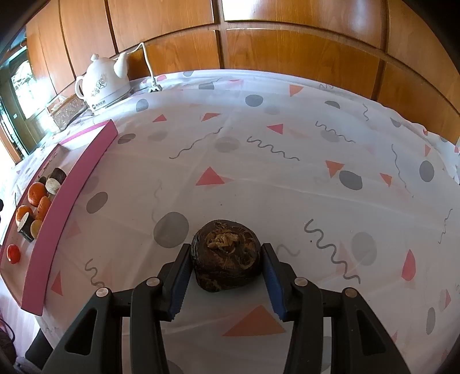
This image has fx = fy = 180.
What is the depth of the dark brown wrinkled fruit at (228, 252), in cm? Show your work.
Actual size ≈ 4.3 cm
Opposite edges: (192, 261), (260, 246)
Size in the image = √((260 − 192)² + (261 − 246)²) = 70 px
Depth = focal length × actual size / size in the image = 180 × 4.3 / 70 = 11.1 cm
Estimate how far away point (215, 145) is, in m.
0.202
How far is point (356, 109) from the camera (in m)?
0.211
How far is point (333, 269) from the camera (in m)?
0.107
